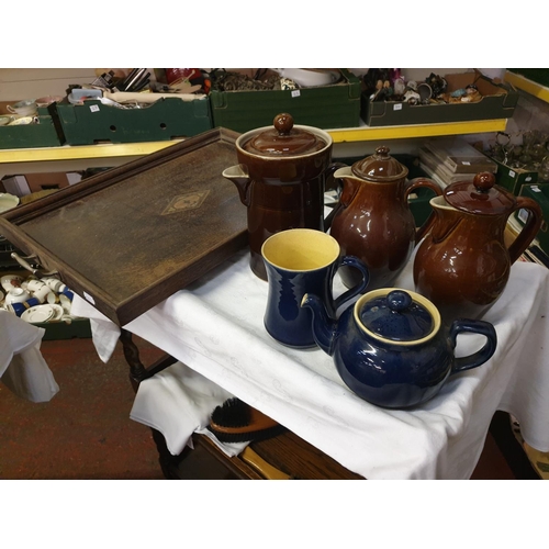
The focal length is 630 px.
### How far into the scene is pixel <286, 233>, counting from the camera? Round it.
approximately 88 cm

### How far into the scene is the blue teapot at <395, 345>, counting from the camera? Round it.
approximately 72 cm

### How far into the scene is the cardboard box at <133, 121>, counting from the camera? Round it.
approximately 161 cm

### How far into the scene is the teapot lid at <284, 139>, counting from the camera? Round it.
approximately 88 cm

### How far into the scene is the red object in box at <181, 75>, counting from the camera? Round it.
approximately 174 cm

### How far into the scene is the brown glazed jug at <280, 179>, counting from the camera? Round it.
approximately 86 cm

